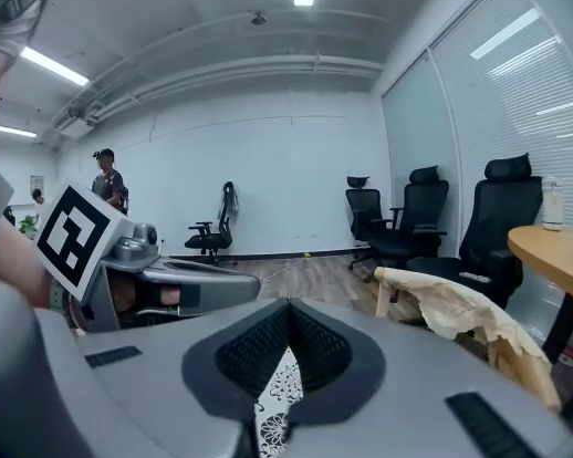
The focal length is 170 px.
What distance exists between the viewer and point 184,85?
172.7cm

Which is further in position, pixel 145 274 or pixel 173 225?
pixel 173 225

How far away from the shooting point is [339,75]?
78.44 inches

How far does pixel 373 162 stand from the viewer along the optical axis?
217.0 centimetres

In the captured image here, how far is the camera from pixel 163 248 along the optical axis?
2.46 metres

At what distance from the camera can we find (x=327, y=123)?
212.5 centimetres

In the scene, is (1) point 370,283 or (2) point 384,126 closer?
(1) point 370,283

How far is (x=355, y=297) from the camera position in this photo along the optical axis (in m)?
1.32

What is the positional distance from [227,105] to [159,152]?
4.445 feet

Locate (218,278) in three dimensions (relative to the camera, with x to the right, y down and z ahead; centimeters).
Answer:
(-5.7, 4.2, 13.3)

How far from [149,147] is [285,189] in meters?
2.50

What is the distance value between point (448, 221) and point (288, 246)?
194.8 cm

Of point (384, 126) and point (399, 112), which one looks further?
point (384, 126)

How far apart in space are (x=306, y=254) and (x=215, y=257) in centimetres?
132.0

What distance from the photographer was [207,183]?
2.30 meters

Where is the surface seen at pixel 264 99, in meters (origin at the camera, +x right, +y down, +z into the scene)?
(-0.341, -1.947, 2.093)

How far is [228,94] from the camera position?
6.842 ft

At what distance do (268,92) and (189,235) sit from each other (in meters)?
2.52

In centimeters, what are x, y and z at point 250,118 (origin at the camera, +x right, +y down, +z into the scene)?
(-54.3, -161.4, 214.5)

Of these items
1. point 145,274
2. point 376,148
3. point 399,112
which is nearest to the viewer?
point 145,274

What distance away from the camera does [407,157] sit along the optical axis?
1595 mm

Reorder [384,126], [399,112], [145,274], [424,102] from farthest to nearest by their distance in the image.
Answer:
[384,126] → [399,112] → [424,102] → [145,274]

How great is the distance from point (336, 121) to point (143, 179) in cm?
331.4
